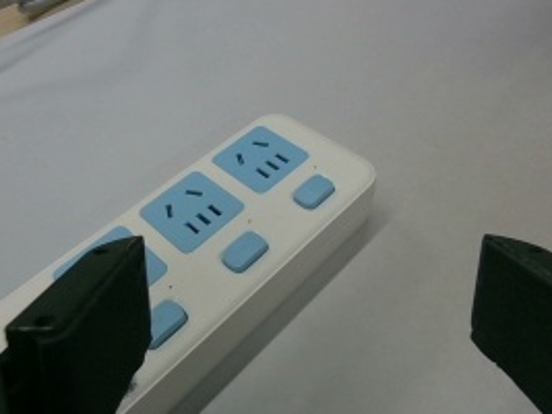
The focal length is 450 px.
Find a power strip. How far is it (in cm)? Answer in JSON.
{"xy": [251, 216], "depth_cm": 19.0}
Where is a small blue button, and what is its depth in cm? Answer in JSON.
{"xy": [249, 247], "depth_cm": 18.0}
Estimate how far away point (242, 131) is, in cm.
22.5
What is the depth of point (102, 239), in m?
0.186
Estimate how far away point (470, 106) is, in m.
0.277
